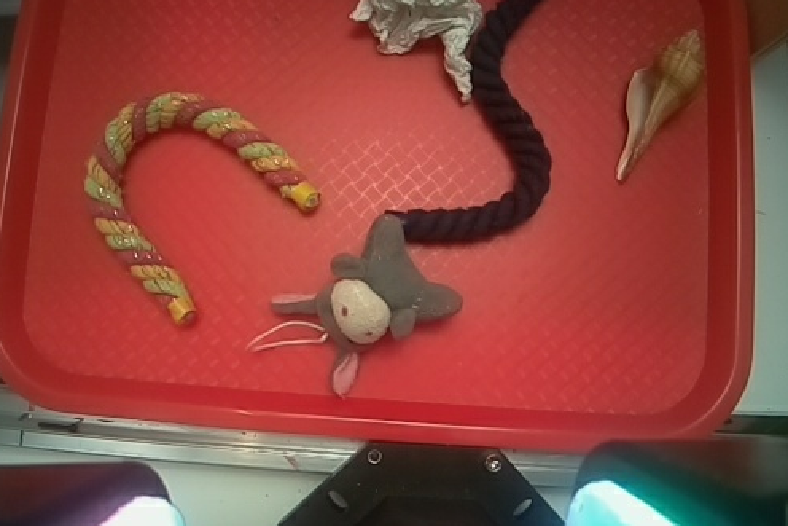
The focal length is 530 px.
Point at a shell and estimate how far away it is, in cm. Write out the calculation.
Location: (656, 101)
Edge pixels: (629, 82), (671, 117)
Apparent size = √((671 − 629)² + (117 − 82)²) = 55 px
True size ≈ 3.0 cm
Depth = focal length × true size / apparent size = 530 × 3.0 / 55 = 28.9 cm
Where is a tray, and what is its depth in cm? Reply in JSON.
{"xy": [640, 337], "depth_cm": 28.2}
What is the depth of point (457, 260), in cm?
28.4
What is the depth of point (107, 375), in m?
0.282
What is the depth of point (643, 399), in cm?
28.0
